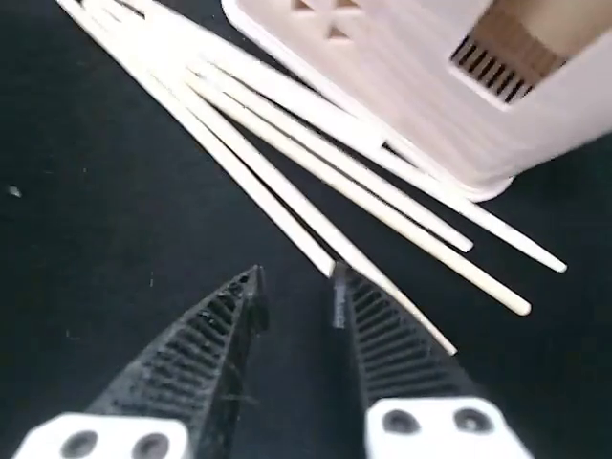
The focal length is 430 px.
- Let me know the depth of the surface at (x=70, y=393). Use cm. Return JSON.
- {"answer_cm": 15.1}
- How far is the surface at (x=26, y=176) from me, looking through this camera (cm)? Return JSON.
- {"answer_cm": 16.4}
- i need the depth for the surface at (x=444, y=45)
Use cm. Return JSON.
- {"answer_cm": 11.7}
- Determine the distance from the surface at (x=70, y=393) to the surface at (x=444, y=45). Use cm. Return JSON.
- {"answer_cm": 16.3}
- Report the depth value at the surface at (x=406, y=420). Use cm. Return JSON.
- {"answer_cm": 7.8}
- How far away does the surface at (x=492, y=215) sit from the point where this was shot (cm)? Return JSON.
- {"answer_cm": 17.5}
